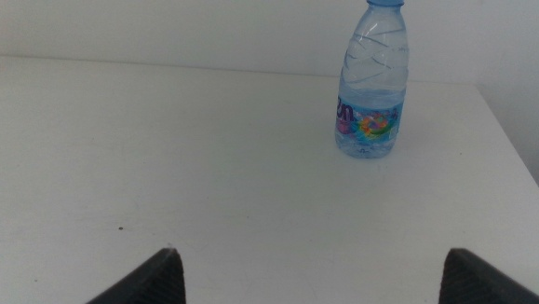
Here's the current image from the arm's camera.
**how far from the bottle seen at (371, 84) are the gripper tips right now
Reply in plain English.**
0.303 m from the fingertips.

